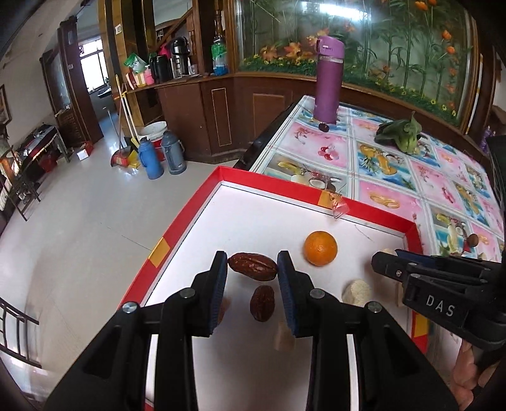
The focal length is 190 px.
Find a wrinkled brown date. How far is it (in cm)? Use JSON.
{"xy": [259, 267], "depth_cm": 11.1}
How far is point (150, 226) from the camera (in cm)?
117.5
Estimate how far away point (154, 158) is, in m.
1.405
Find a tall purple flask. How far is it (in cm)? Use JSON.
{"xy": [327, 95], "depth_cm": 37.7}
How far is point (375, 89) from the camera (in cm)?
89.4
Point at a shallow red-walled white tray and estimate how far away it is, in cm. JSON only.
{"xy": [246, 211], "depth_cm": 21.8}
